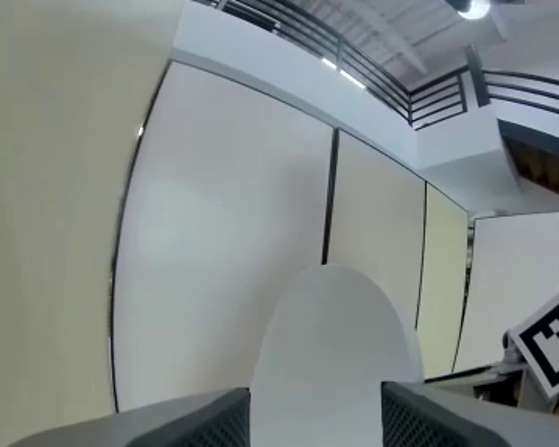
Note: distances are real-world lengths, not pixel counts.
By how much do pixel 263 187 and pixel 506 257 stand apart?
86.47 inches

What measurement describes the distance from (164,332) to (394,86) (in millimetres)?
4011

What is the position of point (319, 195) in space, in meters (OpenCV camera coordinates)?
(0.196, -0.141, 1.155)

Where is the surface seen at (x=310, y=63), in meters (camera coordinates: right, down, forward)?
(0.253, -1.558, 2.117)

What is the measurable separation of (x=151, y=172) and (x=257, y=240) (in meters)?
0.479

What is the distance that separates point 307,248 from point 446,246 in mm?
1380

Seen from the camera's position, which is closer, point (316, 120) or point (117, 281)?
point (117, 281)

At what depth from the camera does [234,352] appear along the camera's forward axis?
2.783 ft

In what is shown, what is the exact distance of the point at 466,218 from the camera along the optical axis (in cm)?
190.3

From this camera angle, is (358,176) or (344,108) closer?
(358,176)

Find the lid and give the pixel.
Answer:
(338, 340)

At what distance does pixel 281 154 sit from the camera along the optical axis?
42.91 inches

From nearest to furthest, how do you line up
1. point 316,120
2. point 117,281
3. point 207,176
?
point 117,281 → point 207,176 → point 316,120

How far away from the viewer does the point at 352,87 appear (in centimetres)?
233.9

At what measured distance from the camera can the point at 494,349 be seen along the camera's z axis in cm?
131.9

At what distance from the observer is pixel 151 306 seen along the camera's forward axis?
0.754 metres

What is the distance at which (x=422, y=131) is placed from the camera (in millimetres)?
2739

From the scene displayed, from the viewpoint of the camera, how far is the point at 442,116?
266.7 centimetres
